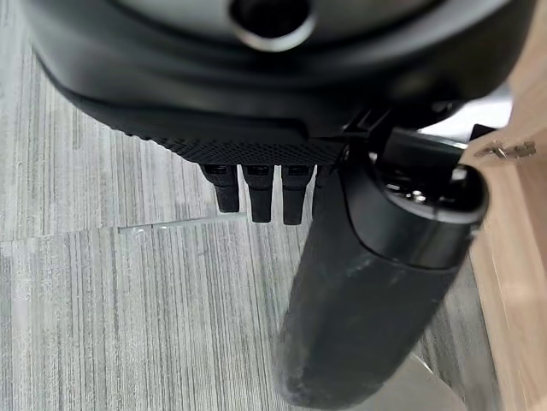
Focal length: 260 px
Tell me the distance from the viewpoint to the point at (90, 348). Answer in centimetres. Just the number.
51.4
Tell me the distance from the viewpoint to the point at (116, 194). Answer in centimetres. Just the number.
56.7
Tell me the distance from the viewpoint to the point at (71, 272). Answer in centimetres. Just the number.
53.8
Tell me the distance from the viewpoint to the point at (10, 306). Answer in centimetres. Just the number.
52.5
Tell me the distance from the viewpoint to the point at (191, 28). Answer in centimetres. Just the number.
4.1
